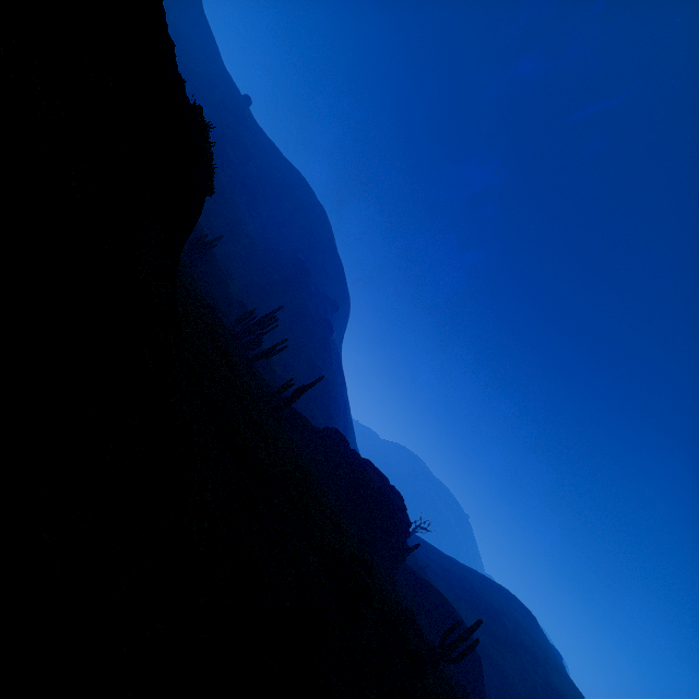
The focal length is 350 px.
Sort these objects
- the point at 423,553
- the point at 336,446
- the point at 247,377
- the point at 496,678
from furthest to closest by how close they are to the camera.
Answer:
the point at 423,553 > the point at 496,678 > the point at 336,446 > the point at 247,377

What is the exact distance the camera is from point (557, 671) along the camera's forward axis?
63.3m

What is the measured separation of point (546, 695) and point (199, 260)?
8188 cm

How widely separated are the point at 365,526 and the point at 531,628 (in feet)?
244

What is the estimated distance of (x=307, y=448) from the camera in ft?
96.3

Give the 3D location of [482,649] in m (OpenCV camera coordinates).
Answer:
(20.23, 45.71, 53.28)

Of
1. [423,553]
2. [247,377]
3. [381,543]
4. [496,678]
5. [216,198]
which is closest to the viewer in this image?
[247,377]

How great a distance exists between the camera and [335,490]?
86.8 ft

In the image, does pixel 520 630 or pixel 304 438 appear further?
pixel 520 630

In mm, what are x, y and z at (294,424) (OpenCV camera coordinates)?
(-4675, 6342, 29625)

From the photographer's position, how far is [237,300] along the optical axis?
50.2 meters

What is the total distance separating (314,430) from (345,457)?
4851 mm

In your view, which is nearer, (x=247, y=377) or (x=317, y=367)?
(x=247, y=377)

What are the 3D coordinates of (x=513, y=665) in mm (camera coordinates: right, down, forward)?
(25999, 50012, 55281)

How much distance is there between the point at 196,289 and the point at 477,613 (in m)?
72.7

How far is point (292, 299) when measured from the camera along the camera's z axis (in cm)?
7306

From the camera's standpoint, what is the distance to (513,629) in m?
64.1

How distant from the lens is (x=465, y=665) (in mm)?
32750

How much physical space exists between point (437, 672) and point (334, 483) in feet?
49.1

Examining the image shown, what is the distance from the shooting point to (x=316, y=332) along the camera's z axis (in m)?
77.8

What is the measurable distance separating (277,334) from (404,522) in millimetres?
42924

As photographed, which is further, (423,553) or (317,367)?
(423,553)

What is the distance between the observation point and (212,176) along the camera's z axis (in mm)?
5656
